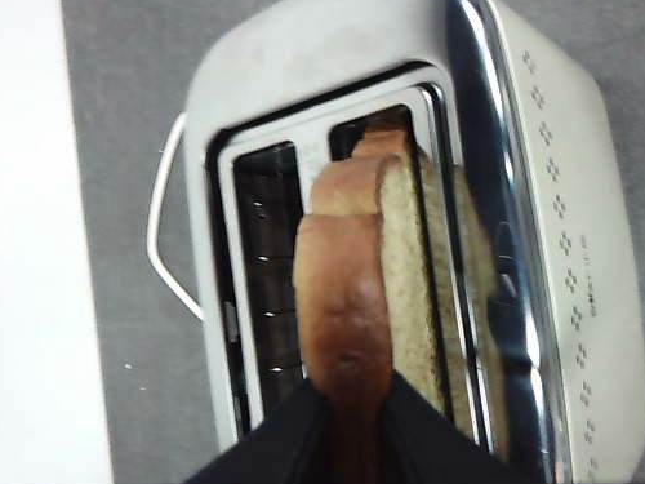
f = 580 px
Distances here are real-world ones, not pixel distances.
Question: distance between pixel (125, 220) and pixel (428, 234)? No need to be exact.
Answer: Best guess: 19 inches.

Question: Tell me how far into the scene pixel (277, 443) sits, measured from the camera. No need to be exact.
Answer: The depth is 4 inches.

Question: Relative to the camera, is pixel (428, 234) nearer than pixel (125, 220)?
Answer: yes

